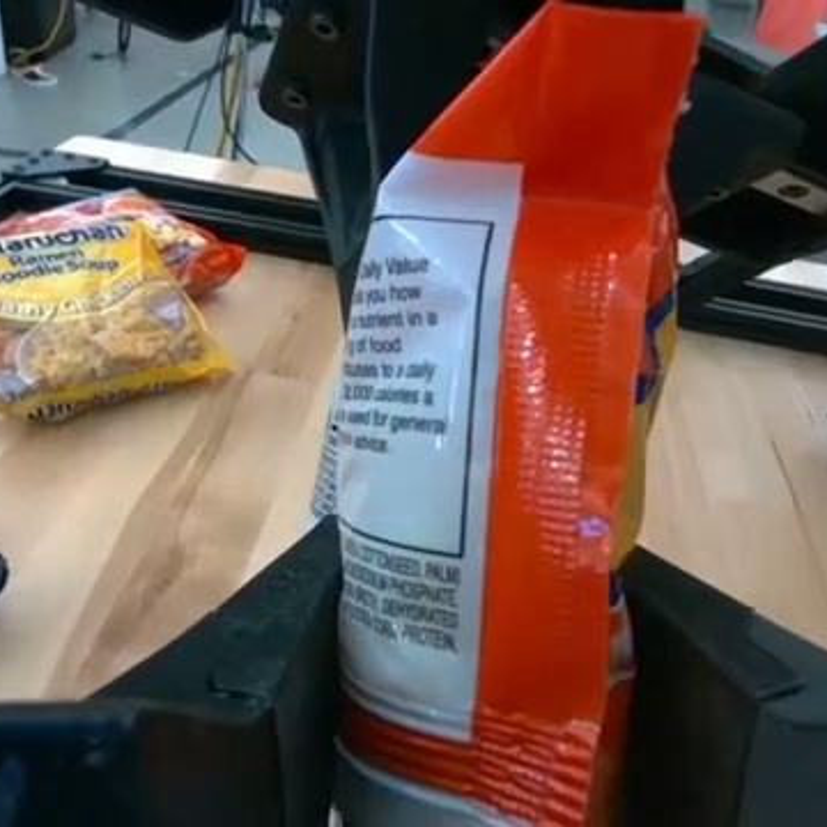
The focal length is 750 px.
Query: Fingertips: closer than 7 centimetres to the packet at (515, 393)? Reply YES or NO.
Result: YES
